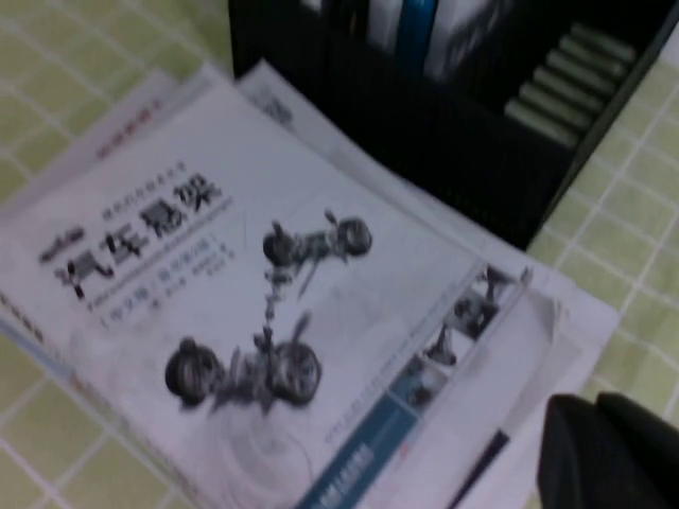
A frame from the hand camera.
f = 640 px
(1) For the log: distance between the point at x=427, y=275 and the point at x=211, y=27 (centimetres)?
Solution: 28.7 centimetres
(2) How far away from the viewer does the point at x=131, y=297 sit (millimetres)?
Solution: 322 millimetres
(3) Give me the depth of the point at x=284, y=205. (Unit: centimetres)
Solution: 36.6 centimetres
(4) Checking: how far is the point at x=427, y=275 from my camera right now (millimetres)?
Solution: 350 millimetres
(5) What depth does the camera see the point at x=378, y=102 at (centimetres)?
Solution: 39.4 centimetres
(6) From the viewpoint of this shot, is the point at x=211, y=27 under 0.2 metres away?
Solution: No
